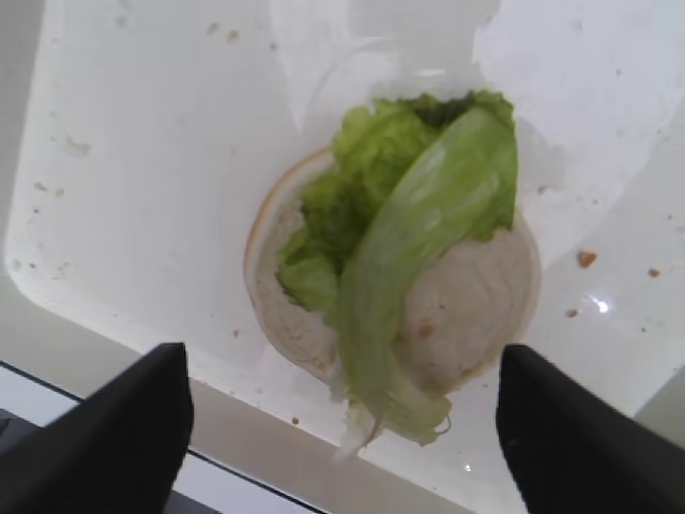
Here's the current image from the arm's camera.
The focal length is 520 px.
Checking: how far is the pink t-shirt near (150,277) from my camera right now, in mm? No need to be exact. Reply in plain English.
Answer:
There isn't a pink t-shirt in this view.
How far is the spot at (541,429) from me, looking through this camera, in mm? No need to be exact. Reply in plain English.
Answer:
Measured from the camera, the spot at (541,429) is 97 millimeters away.
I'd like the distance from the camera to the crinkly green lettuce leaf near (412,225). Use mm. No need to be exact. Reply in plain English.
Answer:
From the lens, the crinkly green lettuce leaf near (412,225) is about 138 millimeters away.
